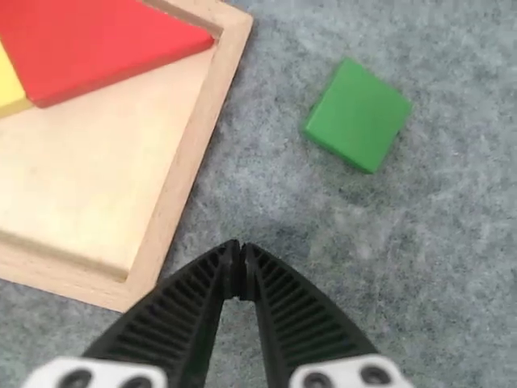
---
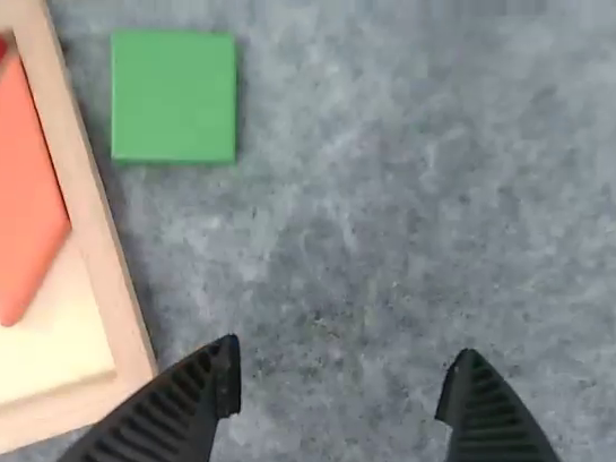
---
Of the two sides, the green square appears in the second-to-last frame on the right.
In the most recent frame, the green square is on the left.
